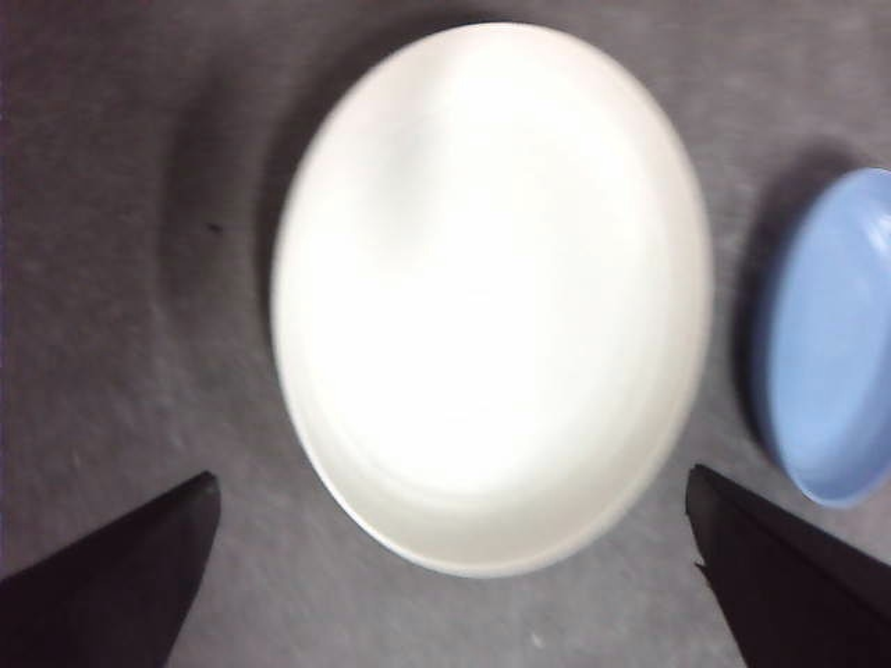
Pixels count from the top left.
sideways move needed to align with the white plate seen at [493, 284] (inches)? right 0.6 in
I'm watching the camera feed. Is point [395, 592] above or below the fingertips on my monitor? below
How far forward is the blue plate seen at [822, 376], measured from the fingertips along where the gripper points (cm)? around 25.6 cm
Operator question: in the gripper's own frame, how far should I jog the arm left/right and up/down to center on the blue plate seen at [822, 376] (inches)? right 8.9 in, then down 3.6 in
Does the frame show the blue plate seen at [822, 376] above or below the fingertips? above
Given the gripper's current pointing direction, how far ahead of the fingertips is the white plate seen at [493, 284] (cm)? around 14.7 cm
